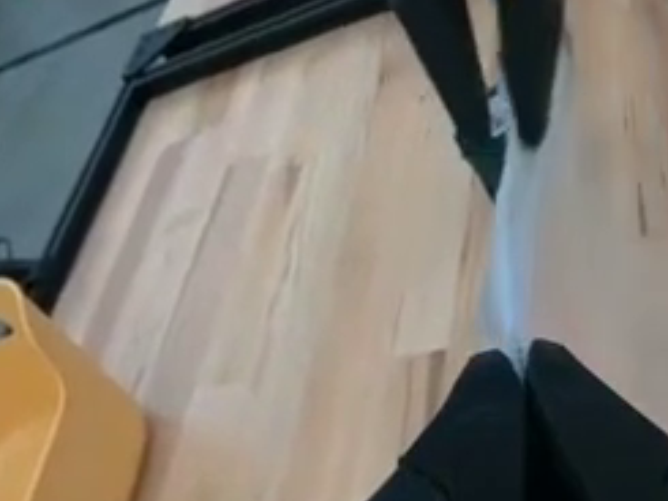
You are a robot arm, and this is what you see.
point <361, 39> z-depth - 27.2 inches
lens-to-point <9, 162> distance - 125.0 inches
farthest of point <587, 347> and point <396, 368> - point <396, 368>
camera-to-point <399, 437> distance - 17.4 inches
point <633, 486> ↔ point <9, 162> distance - 130.7 inches
